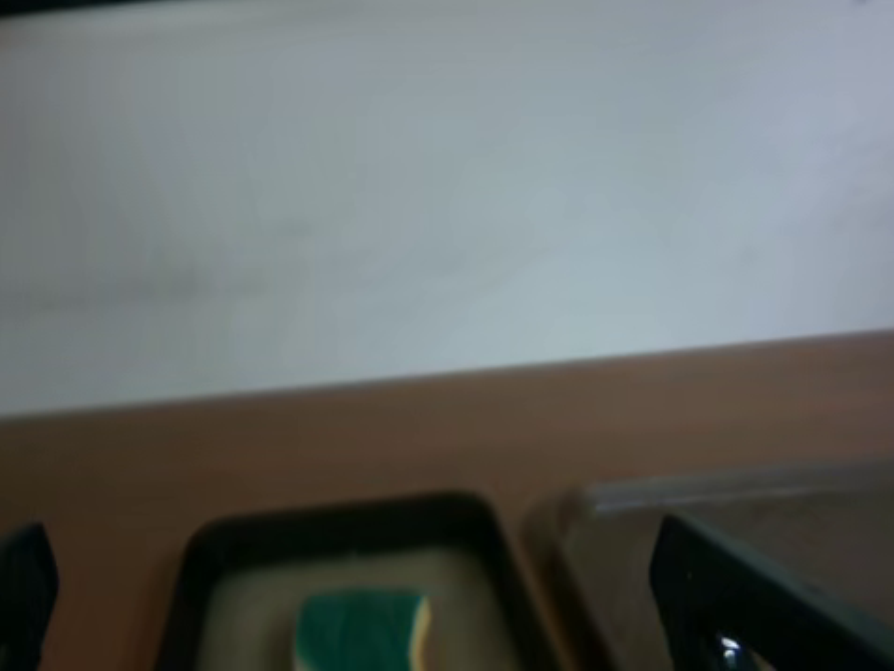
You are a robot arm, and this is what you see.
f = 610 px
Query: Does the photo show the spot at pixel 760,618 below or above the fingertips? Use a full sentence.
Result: The spot at pixel 760,618 appears below the fingertips in the photo.
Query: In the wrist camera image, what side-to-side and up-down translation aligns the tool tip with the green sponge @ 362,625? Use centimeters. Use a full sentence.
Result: The sideways and vertical offset from the gripper's axis to the green sponge @ 362,625 is 0.3 centimeters right and 19.5 centimeters down.
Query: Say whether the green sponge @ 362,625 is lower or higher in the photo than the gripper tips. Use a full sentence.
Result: The green sponge @ 362,625 is lower in the photo.
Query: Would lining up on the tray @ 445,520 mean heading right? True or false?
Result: True
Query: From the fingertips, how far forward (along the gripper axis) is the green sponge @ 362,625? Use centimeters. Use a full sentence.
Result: Only counting the approach direction, the green sponge @ 362,625 is forward of the fingertip plane by 14.1 centimeters.
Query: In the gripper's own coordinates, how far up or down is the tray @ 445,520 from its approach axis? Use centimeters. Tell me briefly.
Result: Move the gripper 20.6 centimeters down.
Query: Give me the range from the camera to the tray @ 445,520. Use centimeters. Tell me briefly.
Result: The tray @ 445,520 lies at roughly 39.0 centimeters from the camera.
